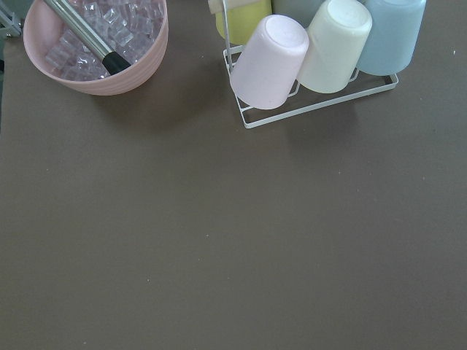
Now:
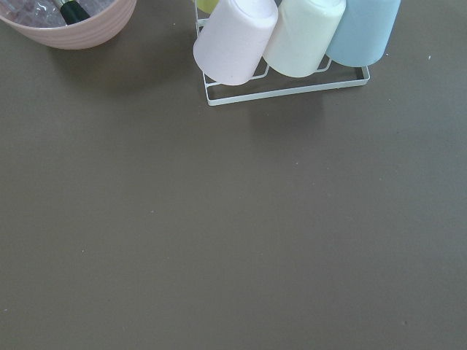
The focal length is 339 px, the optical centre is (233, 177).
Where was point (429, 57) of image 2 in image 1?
[454, 52]
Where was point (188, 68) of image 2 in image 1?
[221, 96]
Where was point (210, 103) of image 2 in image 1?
[247, 127]
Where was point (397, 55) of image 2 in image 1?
[421, 54]
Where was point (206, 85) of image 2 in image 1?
[241, 110]
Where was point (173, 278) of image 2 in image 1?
[236, 297]
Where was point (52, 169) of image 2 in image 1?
[109, 207]
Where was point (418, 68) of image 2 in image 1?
[444, 64]
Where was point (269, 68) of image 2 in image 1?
[300, 86]
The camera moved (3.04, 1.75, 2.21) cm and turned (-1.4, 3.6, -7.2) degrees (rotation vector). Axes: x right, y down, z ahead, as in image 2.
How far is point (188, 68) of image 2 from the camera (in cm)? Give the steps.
Same point in image 1: (221, 96)
Lens distortion: small
Corrected for the turn = (221, 96) rotated by (1.4, -3.6, 7.2) degrees = (210, 85)
Parallax in x = 210 − 188 = 22 px
Pixels from centre = 210 − 233 = -23 px
Depth = (focal length × move right − pixels from centre × move ahead) / parallax = (339 × 3.04 − (-23) × 2.21) / 22 = (1030.56 − (-50.83)) / 22 = 1081.39 / 22 = 49.2 cm
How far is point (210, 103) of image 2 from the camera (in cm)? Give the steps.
Same point in image 1: (247, 127)
Lens distortion: small
Corrected for the turn = (247, 127) rotated by (1.4, -3.6, 7.2) degrees = (232, 119)
Parallax in x = 232 − 210 = 22 px
Pixels from centre = 232 − 233 = -1 px
Depth = (focal length × move right − pixels from centre × move ahead) / parallax = (339 × 3.04 − (-1) × 2.21) / 22 = (1030.56 − (-2.21)) / 22 = 1032.77 / 22 = 46.9 cm
